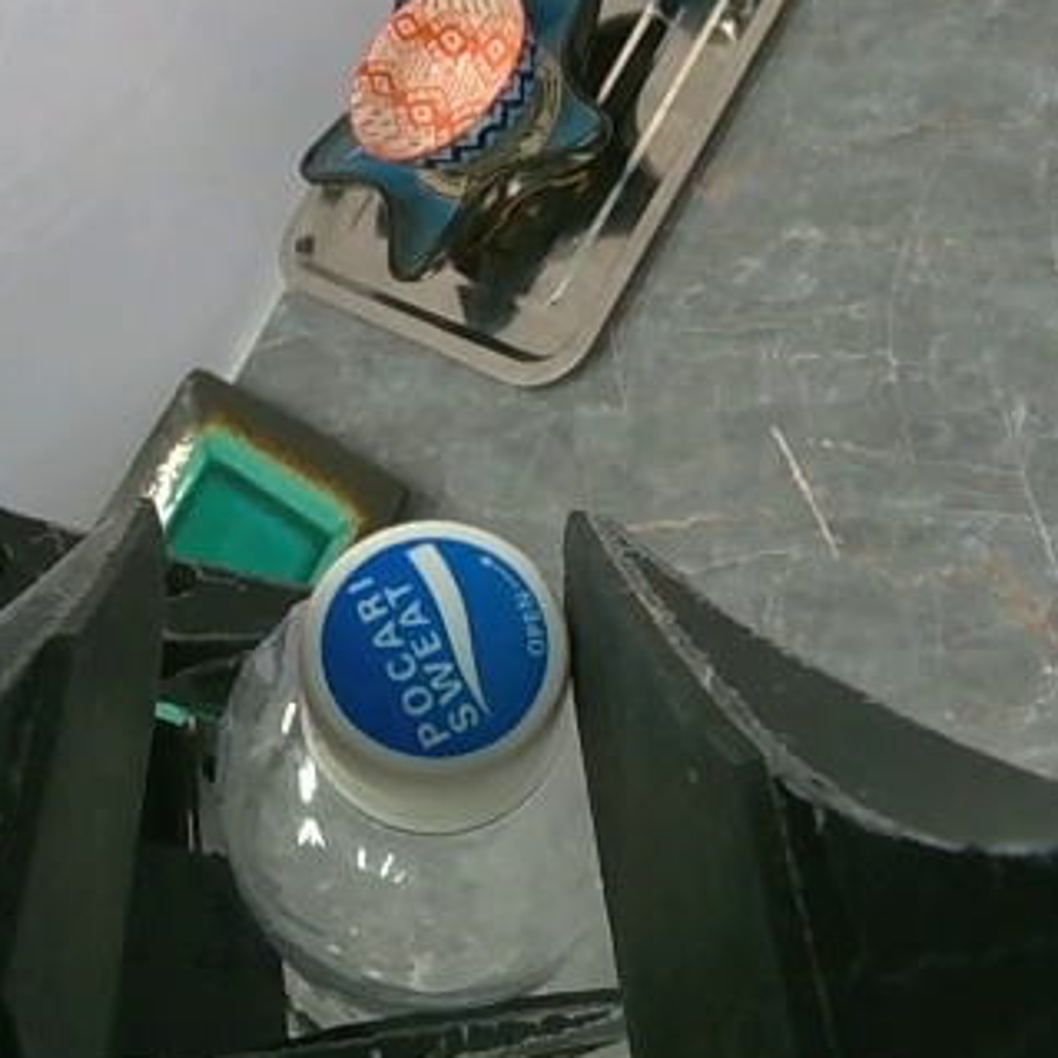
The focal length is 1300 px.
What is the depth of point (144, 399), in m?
0.851
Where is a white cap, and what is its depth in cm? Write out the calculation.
Position in the image: (436, 714)
Edge pixels: (426, 521), (439, 830)
Span in the image = sqrt((439 - 426)^2 + (830 - 521)^2) = 309 px
True span ≈ 3.4 cm
Depth = focal length * true span / span in the image = 1300 * 3.4 / 309 = 14.3 cm
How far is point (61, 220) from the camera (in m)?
0.781
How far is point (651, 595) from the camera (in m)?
0.115
